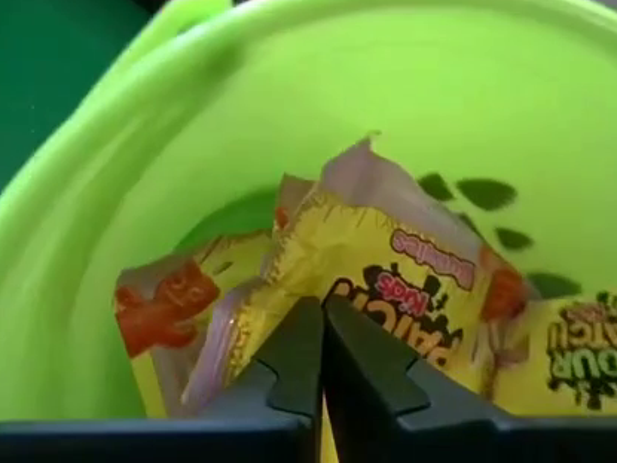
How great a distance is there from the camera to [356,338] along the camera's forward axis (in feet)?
0.270

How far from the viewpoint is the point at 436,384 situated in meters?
0.066

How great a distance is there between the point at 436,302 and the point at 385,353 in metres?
0.040

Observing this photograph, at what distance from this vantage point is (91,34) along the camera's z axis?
160mm

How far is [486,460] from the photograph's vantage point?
0.128 feet

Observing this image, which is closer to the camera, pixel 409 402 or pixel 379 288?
pixel 409 402

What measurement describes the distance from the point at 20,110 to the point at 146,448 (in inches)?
6.18

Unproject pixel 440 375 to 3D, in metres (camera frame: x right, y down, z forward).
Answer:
(0.019, 0.021, 0.070)

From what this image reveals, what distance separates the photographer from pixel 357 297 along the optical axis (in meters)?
0.109

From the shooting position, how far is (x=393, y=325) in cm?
11.0

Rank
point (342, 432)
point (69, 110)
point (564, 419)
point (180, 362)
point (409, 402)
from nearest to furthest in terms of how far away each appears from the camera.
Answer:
point (564, 419) < point (409, 402) < point (342, 432) < point (180, 362) < point (69, 110)

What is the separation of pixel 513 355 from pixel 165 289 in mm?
82

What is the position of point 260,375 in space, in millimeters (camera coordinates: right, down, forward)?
(-7, 20, 67)

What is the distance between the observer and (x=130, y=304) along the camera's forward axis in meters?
0.108

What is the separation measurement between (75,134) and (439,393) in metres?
0.063

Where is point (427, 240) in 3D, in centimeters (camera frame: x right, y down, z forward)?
(2.7, 0.2, 11.4)

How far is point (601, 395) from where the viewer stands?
0.102 m

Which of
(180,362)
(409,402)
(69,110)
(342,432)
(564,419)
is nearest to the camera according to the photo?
(564,419)

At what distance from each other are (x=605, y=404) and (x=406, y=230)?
53mm

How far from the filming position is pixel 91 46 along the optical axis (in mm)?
160

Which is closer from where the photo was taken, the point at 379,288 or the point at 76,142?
the point at 76,142

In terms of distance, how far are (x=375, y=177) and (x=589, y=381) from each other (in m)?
0.063

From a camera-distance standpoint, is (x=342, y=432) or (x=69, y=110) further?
(x=69, y=110)
